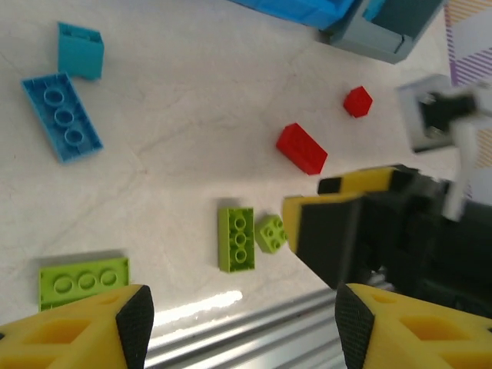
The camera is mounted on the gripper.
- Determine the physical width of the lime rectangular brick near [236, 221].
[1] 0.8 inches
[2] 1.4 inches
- 2
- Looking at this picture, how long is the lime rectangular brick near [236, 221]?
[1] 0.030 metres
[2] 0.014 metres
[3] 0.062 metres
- 3
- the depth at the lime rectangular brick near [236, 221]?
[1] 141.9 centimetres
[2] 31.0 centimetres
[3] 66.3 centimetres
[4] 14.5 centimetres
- 2
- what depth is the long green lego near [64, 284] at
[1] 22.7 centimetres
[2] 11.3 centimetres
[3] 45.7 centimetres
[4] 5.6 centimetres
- 1
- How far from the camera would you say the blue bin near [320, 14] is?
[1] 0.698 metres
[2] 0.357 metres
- 2
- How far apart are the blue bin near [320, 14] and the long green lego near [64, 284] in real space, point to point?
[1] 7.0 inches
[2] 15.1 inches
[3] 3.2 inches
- 2
